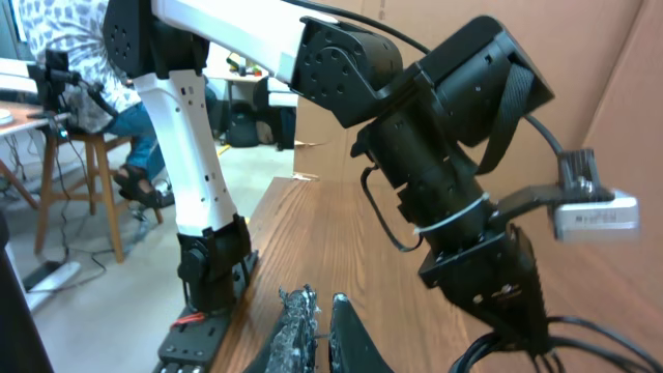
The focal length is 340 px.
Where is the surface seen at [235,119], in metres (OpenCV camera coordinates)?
(-1.014, -0.705, 3.657)

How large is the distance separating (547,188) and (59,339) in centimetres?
183.6

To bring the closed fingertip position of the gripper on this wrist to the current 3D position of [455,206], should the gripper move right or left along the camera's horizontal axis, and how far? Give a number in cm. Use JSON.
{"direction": "right", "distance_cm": 8.8}

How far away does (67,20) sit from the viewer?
4.370 ft

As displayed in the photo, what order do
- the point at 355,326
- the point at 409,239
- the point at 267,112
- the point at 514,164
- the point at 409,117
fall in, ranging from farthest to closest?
the point at 267,112
the point at 514,164
the point at 409,239
the point at 409,117
the point at 355,326

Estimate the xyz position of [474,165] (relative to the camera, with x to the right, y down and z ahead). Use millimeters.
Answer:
(107, -14, 246)

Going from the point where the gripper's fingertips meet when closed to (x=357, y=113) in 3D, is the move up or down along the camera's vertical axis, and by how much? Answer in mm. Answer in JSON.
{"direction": "up", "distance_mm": 85}

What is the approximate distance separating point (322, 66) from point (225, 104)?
365.2cm

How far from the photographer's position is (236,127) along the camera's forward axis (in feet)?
12.062

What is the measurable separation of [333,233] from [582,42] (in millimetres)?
799

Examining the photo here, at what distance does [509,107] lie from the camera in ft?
0.651

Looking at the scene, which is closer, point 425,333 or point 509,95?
point 509,95

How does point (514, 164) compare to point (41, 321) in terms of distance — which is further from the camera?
point (41, 321)

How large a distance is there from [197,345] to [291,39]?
389mm

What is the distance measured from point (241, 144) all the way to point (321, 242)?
3.218 meters

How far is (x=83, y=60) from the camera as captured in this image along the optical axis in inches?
54.75

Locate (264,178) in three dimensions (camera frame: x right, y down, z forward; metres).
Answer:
(-0.572, -0.052, 3.002)

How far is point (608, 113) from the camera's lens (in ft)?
2.691

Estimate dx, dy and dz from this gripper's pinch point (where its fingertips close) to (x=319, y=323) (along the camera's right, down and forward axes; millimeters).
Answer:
(-14, 178, 419)

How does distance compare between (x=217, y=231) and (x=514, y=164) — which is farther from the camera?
(x=514, y=164)

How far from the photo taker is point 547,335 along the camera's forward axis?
239mm

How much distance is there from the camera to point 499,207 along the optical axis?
0.236 metres

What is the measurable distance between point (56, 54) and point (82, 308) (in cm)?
110.9

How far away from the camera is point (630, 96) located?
30.12 inches

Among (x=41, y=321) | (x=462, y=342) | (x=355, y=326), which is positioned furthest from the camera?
(x=41, y=321)

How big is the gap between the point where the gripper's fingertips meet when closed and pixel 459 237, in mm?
165

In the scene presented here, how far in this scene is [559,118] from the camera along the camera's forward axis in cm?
91.8
